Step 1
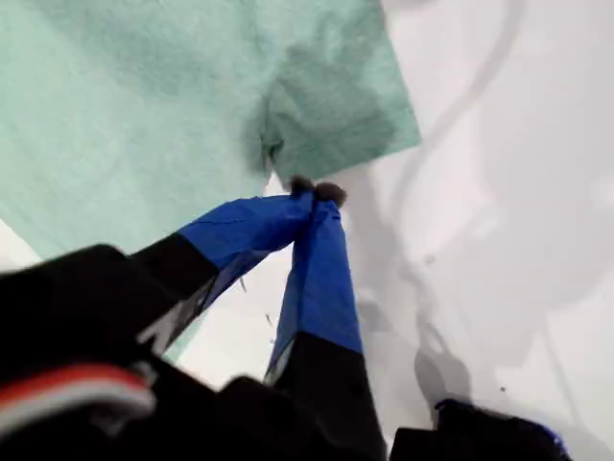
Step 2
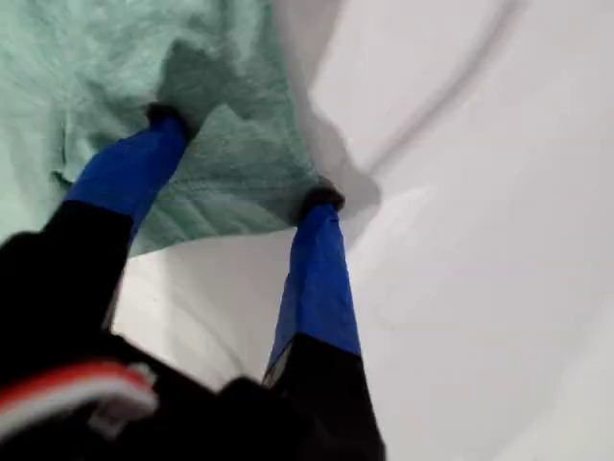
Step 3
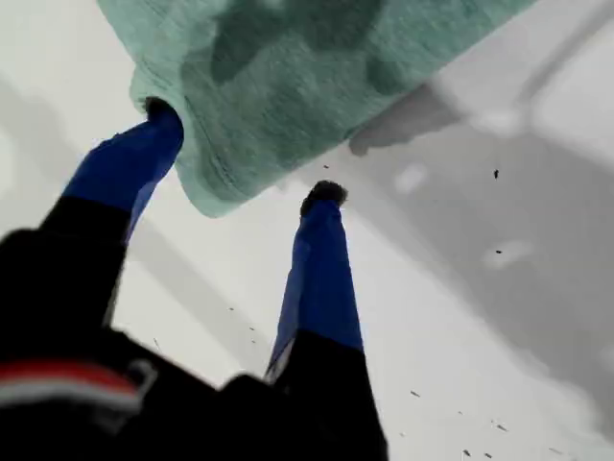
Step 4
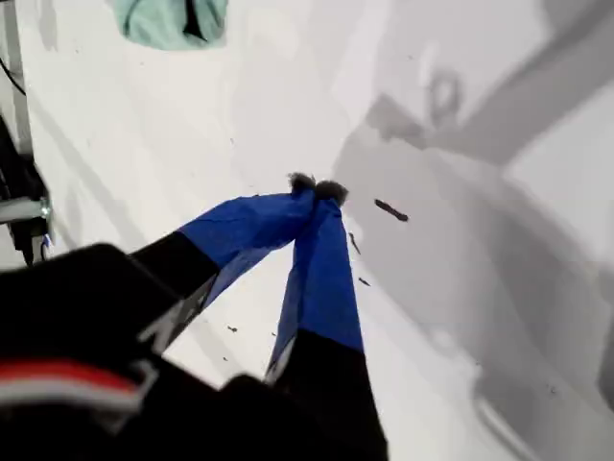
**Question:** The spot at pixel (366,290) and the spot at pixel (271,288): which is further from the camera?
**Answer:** The spot at pixel (271,288)

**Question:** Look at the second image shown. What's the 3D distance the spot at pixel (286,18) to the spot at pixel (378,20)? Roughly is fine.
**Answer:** 3cm

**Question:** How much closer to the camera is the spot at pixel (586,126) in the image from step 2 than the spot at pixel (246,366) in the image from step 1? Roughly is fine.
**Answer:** 22cm

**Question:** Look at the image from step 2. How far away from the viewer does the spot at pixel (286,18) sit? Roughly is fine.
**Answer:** 15cm

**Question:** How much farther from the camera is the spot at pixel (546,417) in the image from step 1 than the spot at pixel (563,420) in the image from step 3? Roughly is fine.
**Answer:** 11cm

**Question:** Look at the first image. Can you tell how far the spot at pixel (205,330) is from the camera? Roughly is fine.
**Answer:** 37cm

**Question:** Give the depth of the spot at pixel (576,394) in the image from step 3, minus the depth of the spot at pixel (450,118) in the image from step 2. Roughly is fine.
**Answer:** 3cm

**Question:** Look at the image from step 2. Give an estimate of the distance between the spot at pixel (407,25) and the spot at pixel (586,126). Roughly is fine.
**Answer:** 7cm

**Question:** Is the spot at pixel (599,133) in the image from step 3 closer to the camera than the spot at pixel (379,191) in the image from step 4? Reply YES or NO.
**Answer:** YES

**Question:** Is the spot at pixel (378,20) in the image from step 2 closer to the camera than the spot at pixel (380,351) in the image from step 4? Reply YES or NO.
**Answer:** YES

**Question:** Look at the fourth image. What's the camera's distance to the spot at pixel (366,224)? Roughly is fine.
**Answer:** 18cm

